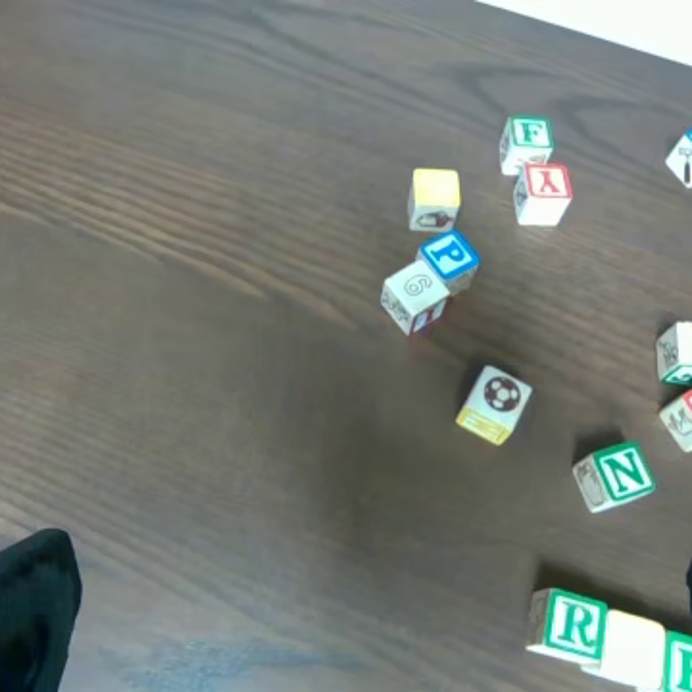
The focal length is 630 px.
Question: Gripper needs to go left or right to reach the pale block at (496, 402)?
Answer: right

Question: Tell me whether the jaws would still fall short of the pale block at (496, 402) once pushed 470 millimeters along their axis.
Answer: no

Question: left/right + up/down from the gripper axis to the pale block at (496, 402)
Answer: 67 millimeters to the right, 112 millimeters down

